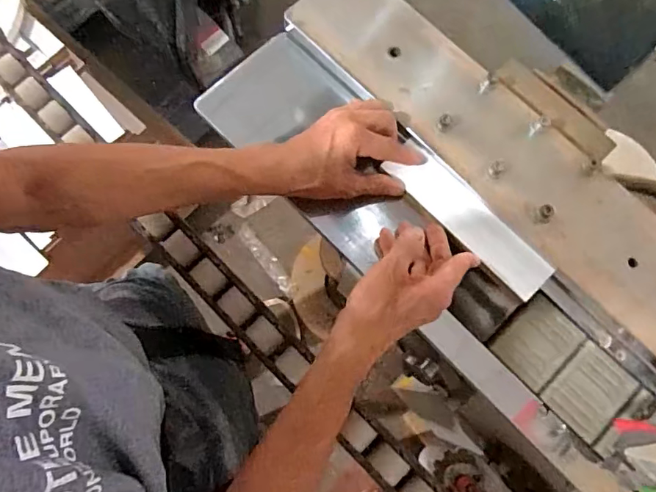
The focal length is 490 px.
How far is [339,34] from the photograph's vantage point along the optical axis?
534 mm

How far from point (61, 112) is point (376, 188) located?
1.161 ft

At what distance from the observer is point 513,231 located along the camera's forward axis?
48.7 cm

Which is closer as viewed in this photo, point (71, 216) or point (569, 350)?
point (71, 216)

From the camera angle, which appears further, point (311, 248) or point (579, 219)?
point (311, 248)

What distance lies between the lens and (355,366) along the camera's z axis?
39.7 centimetres

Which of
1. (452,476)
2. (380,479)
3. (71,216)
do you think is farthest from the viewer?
(452,476)

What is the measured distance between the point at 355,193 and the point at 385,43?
0.178 meters

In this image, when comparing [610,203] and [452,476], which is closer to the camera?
[610,203]

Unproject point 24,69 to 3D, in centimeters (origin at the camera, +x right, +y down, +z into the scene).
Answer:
(-34.1, -19.8, 53.7)

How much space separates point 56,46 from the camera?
3.146 feet

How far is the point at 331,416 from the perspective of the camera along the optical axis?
1.261ft

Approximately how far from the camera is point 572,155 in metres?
0.510

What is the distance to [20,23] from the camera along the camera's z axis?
0.945 metres

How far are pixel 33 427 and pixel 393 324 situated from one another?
0.261 metres

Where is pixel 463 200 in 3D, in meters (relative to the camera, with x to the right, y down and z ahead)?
(0.134, -0.045, 0.489)

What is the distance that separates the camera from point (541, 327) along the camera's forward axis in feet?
1.564

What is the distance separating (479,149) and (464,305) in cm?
15.8

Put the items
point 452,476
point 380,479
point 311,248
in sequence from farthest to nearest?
1. point 311,248
2. point 452,476
3. point 380,479

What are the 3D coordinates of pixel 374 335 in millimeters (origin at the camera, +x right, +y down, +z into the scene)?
(37, 73, 398)

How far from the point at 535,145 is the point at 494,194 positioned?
0.072m

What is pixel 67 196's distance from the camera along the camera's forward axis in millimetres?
404

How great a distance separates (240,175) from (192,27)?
3.476ft
